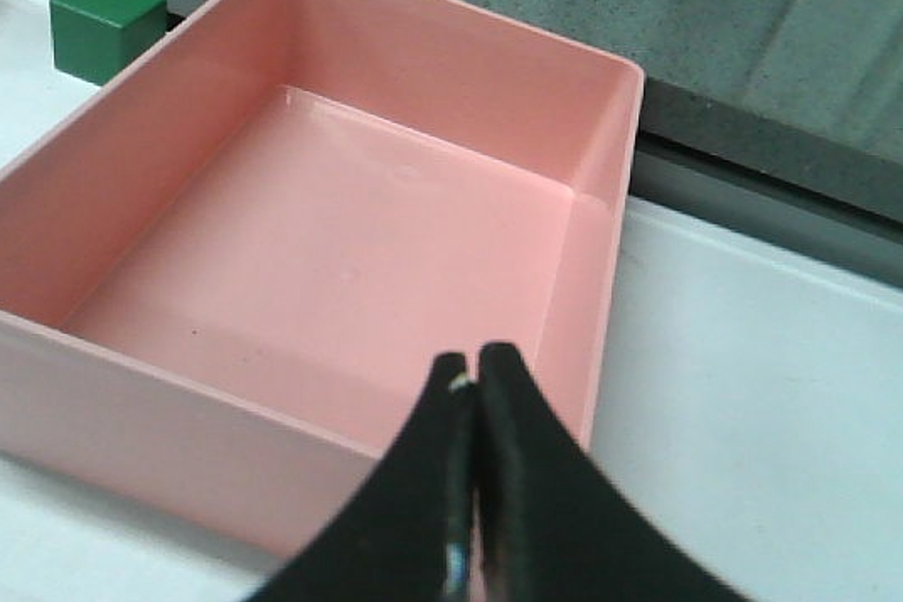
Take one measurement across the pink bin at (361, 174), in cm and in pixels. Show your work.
Real size: about 23.7 cm
Edge pixels: (26, 155), (599, 359)
Size in pixels = sqrt((599 - 26)^2 + (359 - 155)^2) = 608 px
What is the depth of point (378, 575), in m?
0.064
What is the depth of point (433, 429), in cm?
8.9
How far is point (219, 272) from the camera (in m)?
0.428
